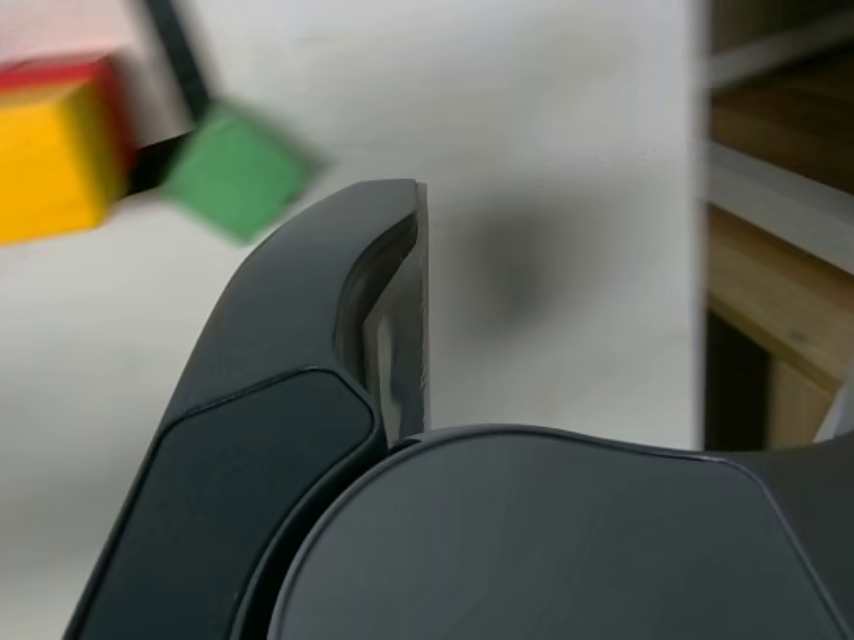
> Counting the green cube at (233, 176) and the red cube at (7, 76), how many lie further left in the image than the red cube at (7, 76): none or one?
A. none
B. one
A
> If one sentence says the red cube at (7, 76) is not left of centre and another says the red cube at (7, 76) is not right of centre, which sentence is wrong, the first or the second?
A. the second
B. the first
B
> Counting the green cube at (233, 176) and the yellow cube at (24, 165), how many lie further left in the image than the yellow cube at (24, 165): none or one?
A. none
B. one
A
